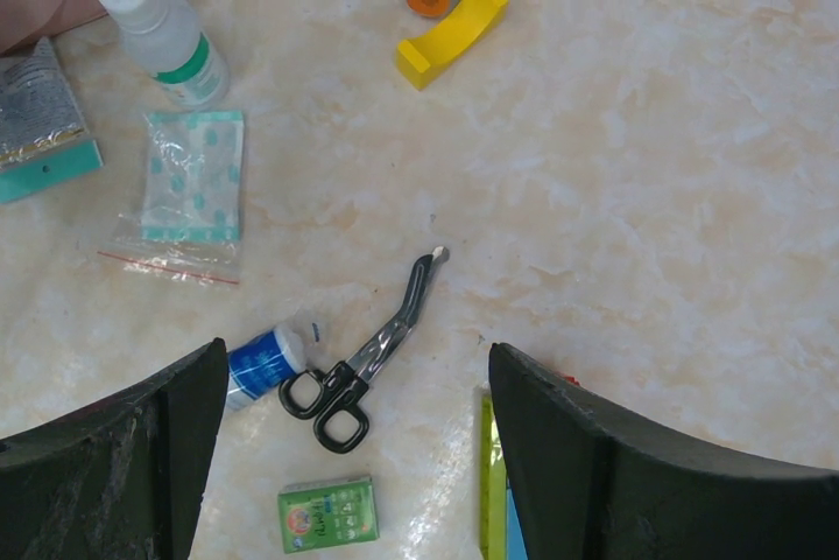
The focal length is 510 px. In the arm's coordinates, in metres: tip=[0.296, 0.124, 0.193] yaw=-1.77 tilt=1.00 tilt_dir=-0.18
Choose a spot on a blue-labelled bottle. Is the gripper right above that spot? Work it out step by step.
Blue-labelled bottle: pixel (267, 362)
Where the gripper would land: (372, 351)
Error right in the picture ≈ -0.061 m
Error up in the picture ≈ -0.006 m
Picture right, in the arm's axes = (cos(yaw), sin(yaw)) = (cos(-1.77), sin(-1.77)) = (-0.198, -0.980)
Picture up, in the arm's axes = (-sin(yaw), cos(yaw)) = (0.980, -0.198)
Move = error right × picture right + error up × picture up = -0.061 × (-0.198, -0.980) + (-0.006) × (0.980, -0.198) = (0.006, 0.061) m
Target = tip + move = (0.296, 0.124) + (0.006, 0.061) = (0.302, 0.185) m
Distance to move = √(0.006² + 0.061²) = 0.061 m
Lined up (within 0.02 m)? 0.061 ≥ 0.02, so no
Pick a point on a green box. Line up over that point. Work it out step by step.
Green box: pixel (329, 513)
Where the gripper would land: (372, 351)
Error right in the picture ≈ -0.026 m
Error up in the picture ≈ -0.097 m
Picture right, in the arm's axes = (cos(yaw), sin(yaw)) = (cos(-1.77), sin(-1.77)) = (-0.198, -0.980)
Picture up, in the arm's axes = (-sin(yaw), cos(yaw)) = (0.980, -0.198)
Move = error right × picture right + error up × picture up = -0.026 × (-0.198, -0.980) + (-0.097) × (0.980, -0.198) = (-0.090, 0.045) m
Target = tip + move = (0.296, 0.124) + (-0.090, 0.045) = (0.206, 0.169) m
Distance to move = √((-0.090)² + 0.045²) = 0.101 m
Lined up to begin with (within 0.02 m)? 0.101 ≥ 0.02, so no
